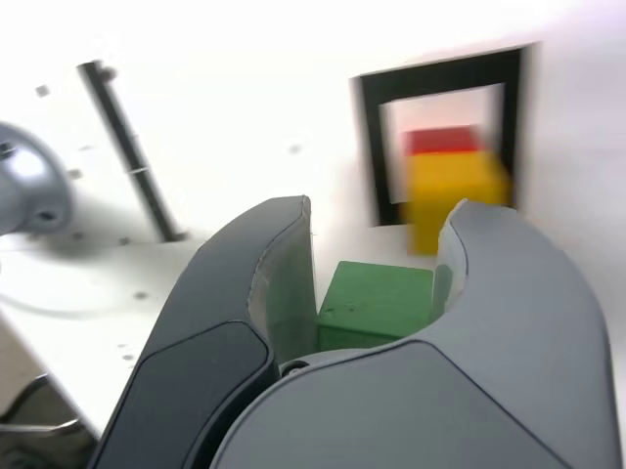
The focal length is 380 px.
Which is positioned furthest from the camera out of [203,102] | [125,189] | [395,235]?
[125,189]

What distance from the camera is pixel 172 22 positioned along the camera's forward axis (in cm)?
23.8

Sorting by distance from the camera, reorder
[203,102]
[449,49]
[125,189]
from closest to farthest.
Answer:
[449,49] < [203,102] < [125,189]

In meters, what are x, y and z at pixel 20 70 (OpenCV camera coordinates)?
(-0.214, -0.122, 0.280)

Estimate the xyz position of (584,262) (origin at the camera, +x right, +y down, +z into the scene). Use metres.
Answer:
(0.191, 0.019, 0.263)

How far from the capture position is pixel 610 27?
0.632 feet

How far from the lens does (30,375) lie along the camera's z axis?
3.802ft

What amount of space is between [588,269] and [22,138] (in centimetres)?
44.1

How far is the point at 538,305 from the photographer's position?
0.218ft

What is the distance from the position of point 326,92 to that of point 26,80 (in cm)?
22.7

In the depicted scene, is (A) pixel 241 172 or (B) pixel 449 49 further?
(A) pixel 241 172

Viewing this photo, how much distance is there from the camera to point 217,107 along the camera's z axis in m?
0.261

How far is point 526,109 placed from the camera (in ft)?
0.723

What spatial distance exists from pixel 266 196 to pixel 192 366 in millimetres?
229

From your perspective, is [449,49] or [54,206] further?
[54,206]

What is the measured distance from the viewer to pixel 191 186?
0.987ft

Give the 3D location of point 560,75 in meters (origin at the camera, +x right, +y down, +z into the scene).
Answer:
(0.138, -0.088, 0.208)

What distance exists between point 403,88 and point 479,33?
0.157ft

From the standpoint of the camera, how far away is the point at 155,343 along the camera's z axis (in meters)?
0.073

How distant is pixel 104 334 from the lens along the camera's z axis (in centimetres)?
43.9

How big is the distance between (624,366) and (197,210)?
36.5cm

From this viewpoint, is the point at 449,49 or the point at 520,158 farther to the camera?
the point at 520,158

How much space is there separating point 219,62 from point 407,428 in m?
0.248
